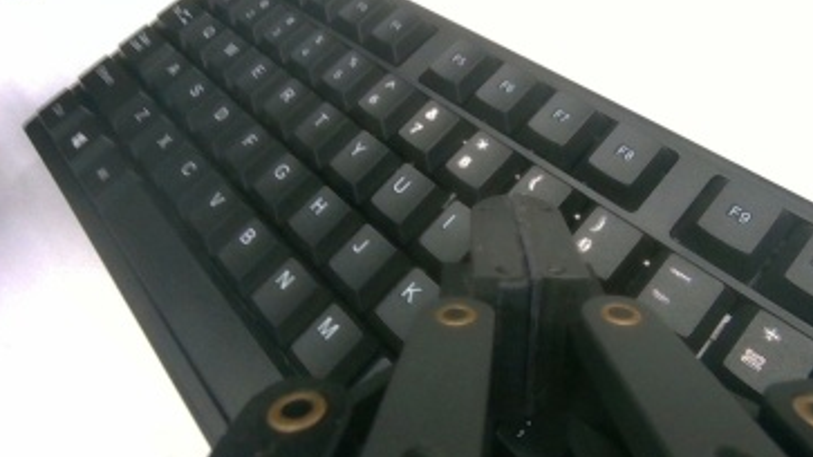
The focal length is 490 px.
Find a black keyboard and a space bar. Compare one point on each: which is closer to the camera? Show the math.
Black keyboard: pixel (278, 146), depth ≈ 14.8 cm
Space bar: pixel (231, 364), depth ≈ 11.6 cm
Compare the depths: 11.6 < 14.8
Closer: space bar
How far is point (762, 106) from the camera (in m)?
0.137
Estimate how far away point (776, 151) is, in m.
0.129
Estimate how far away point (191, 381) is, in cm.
12.0
